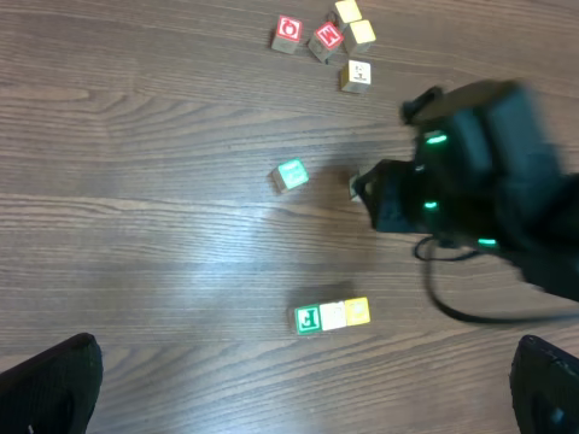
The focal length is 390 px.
1. What's the camera depth reading for the spot at pixel (387, 156)? Measure in cm. A rough figure will do.
Approximately 54 cm
2. What's the camera depth reading for the spot at pixel (122, 262)? Measure in cm. A rough figure will do.
Approximately 43 cm
3. What's the camera depth reading for the spot at pixel (122, 160)? Measure in cm. A rough figure will do.
Approximately 44 cm
4. What's the camera depth reading for the spot at pixel (53, 273)? Measure in cm. A rough figure will do.
Approximately 41 cm
5. What's the camera depth reading for the spot at pixel (235, 185)? Measure in cm. A rough figure will do.
Approximately 47 cm
6. What's the camera depth reading for the spot at pixel (183, 199)? Measure in cm. A rough figure will do.
Approximately 45 cm
7. Give me the range from the camera to the spot at pixel (54, 19). Measure in cm. A rough figure will do.
Approximately 45 cm
